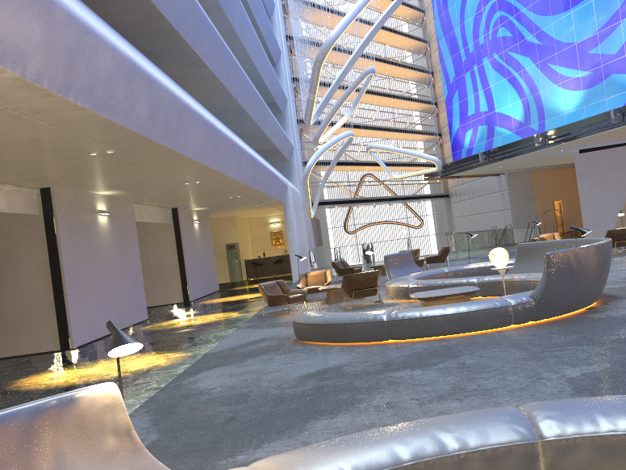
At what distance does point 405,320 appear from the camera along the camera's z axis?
9.94 m

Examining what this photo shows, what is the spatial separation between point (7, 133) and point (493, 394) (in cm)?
683

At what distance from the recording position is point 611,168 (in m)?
31.1

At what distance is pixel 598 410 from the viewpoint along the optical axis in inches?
156

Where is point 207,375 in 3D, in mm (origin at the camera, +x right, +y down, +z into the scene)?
(-1382, 1854, 9512)

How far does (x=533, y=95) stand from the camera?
31.6 m

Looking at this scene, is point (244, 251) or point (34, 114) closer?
point (34, 114)

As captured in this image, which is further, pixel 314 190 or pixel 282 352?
pixel 314 190

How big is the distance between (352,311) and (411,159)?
134 ft

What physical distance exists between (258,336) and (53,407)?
9.56 meters

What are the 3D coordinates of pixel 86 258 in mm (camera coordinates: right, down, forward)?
(-5160, 524, 16615)

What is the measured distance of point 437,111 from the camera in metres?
59.0

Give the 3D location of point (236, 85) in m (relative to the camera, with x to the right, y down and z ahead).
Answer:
(-2.17, -4.28, 20.54)

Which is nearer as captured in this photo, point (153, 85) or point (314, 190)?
point (153, 85)

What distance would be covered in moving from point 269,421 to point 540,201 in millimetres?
41540

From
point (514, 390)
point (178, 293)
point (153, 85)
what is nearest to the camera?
point (514, 390)

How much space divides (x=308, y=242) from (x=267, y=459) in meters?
35.5

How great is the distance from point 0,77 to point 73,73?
1154 mm

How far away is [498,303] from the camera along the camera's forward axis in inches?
388

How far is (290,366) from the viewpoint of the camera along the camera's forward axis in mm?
9357

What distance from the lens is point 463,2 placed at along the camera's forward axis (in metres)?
36.9

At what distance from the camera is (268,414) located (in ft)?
22.4

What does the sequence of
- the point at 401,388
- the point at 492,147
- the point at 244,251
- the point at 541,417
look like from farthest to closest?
the point at 244,251, the point at 492,147, the point at 401,388, the point at 541,417
